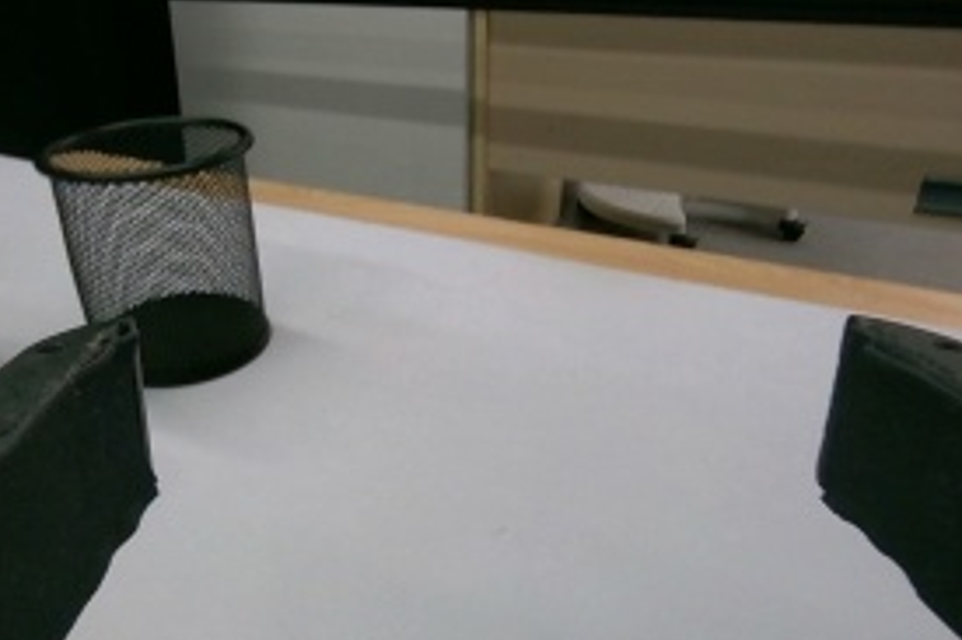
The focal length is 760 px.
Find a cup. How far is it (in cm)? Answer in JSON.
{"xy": [148, 183], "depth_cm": 29.2}
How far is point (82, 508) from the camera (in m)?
0.078
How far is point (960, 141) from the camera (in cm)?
119.5
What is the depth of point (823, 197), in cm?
133.4
